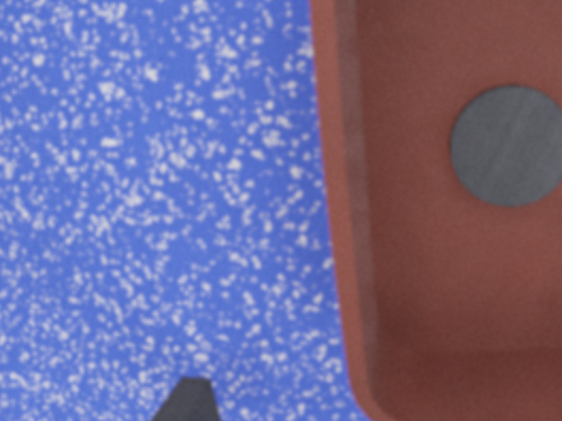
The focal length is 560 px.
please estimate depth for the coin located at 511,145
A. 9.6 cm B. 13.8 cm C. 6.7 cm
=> A. 9.6 cm
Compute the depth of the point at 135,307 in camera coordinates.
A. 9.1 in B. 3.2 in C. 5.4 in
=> C. 5.4 in
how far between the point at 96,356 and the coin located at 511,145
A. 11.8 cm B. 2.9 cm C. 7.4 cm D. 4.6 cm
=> A. 11.8 cm
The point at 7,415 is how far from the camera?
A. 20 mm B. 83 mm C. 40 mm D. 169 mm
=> D. 169 mm
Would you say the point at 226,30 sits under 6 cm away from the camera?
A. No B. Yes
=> A. No
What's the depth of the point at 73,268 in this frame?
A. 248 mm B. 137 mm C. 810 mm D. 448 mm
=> B. 137 mm
